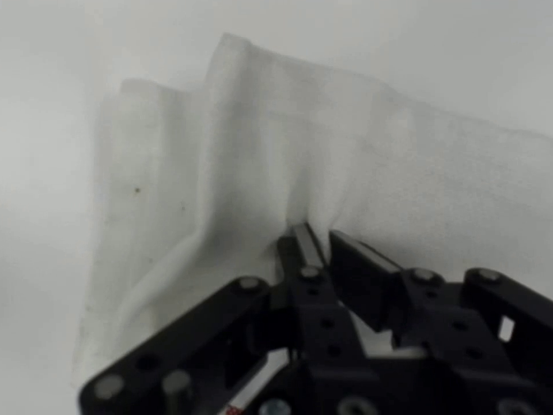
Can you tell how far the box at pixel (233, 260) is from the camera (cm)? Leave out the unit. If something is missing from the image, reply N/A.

N/A

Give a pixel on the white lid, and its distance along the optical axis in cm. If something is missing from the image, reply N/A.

N/A

How far does the camera sit from the cloth at pixel (437, 191) (cm)? Leave out the unit. If something is missing from the image, reply N/A.

16.7

